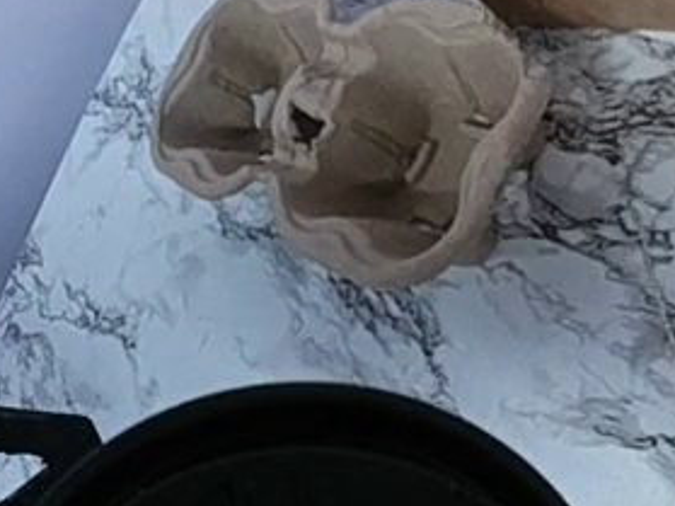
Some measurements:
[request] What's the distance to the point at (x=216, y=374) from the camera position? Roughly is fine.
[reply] 37 centimetres
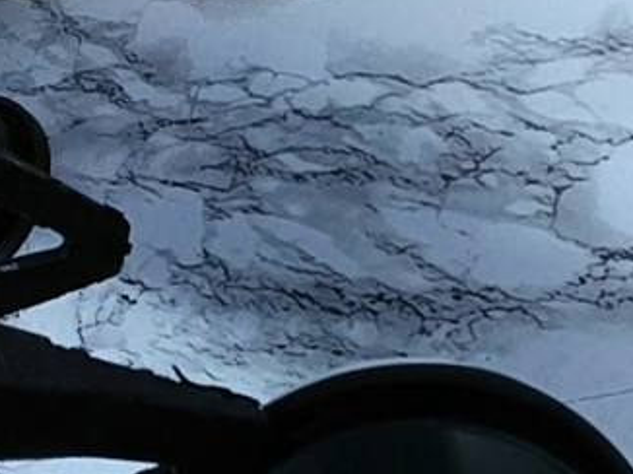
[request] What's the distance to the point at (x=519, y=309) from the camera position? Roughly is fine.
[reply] 22 centimetres
